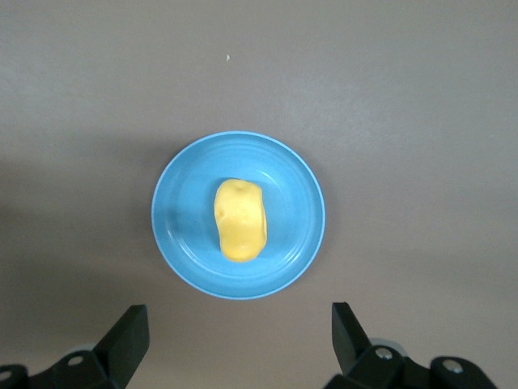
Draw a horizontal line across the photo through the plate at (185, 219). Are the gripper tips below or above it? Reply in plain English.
In the photo, the gripper tips are below the plate at (185, 219).

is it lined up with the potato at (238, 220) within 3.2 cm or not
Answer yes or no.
yes

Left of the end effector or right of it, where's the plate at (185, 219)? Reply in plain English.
Left, judging by the image.

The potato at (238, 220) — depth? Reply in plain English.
Looks like 31.6 cm.

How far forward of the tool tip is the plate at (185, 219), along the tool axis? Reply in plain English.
20.5 cm along the approach axis.

